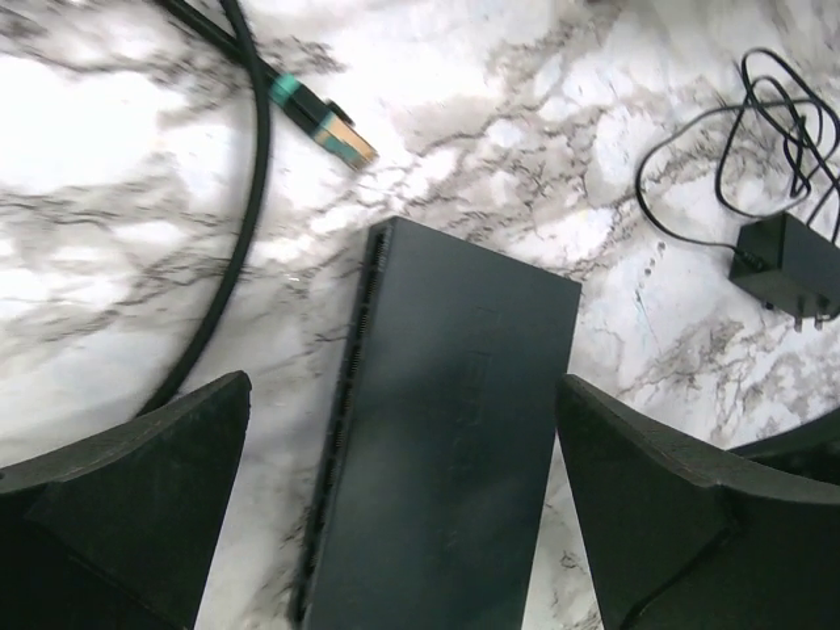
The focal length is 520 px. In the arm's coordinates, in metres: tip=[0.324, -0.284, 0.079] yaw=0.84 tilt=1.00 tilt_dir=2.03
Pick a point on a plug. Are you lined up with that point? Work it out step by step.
Plug: at (322, 118)
Going straight down, the gripper lands at: (343, 376)
Error right in the image ≈ -0.008 m
Error up in the image ≈ 0.095 m
Image right, in the arm's axes = (cos(yaw), sin(yaw)) = (cos(0.84), sin(0.84)) = (0.667, 0.745)
Image up, in the arm's axes = (-sin(yaw), cos(yaw)) = (-0.745, 0.667)
Move = error right × image right + error up × image up = -0.008 × (0.667, 0.745) + 0.095 × (-0.745, 0.667) = (-0.076, 0.057) m
New position = tip + move = (0.324, -0.284) + (-0.076, 0.057) = (0.248, -0.227) m
Distance to move = √((-0.076)² + 0.057²) = 0.095 m
Lined up (within 0.02 m)? 0.095 ≥ 0.02, so no
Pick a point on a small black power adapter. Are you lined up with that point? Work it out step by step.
Small black power adapter: at (785, 268)
Going straight down, the gripper lands at: (343, 376)
Error right in the image ≈ 0.277 m
Error up in the image ≈ 0.055 m
Image right, in the arm's axes = (cos(yaw), sin(yaw)) = (cos(0.84), sin(0.84)) = (0.667, 0.745)
Image up, in the arm's axes = (-sin(yaw), cos(yaw)) = (-0.745, 0.667)
Move = error right × image right + error up × image up = 0.277 × (0.667, 0.745) + 0.055 × (-0.745, 0.667) = (0.144, 0.243) m
New position = tip + move = (0.324, -0.284) + (0.144, 0.243) = (0.468, -0.041) m
Distance to move = √(0.144² + 0.243²) = 0.282 m
Lined up (within 0.02 m)? 0.282 ≥ 0.02, so no
